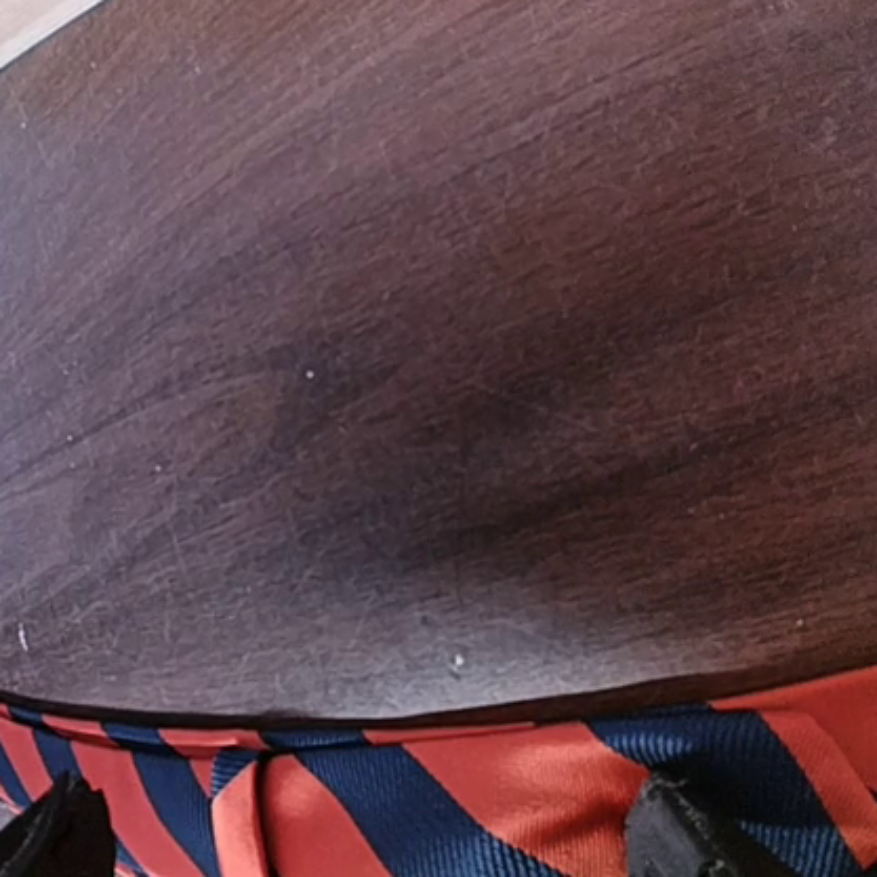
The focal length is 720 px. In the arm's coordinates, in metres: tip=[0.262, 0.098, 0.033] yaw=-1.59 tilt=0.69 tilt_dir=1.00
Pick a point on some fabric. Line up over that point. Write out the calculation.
Fabric: pixel (394, 838)
Spot straight below the gripper: (444, 758)
Error right in the picture ≈ -0.008 m
Error up in the picture ≈ -0.018 m
Picture right, in the arm's axes = (cos(yaw), sin(yaw)) = (cos(-1.59), sin(-1.59)) = (-0.019, -1.000)
Picture up, in the arm's axes = (-sin(yaw), cos(yaw)) = (1.000, -0.019)
Move = error right · picture right + error up · picture up = -0.008 · (-0.019, -1.000) + (-0.018) · (1.000, -0.019) = (-0.018, 0.008) m
New position = tip + move = (0.262, 0.098) + (-0.018, 0.008) = (0.244, 0.106) m
Length of the move = √((-0.018)² + 0.008²) = 0.01970 m
Lined up before moving (within 0.02 m)? 0.01970 < 0.02, so yes
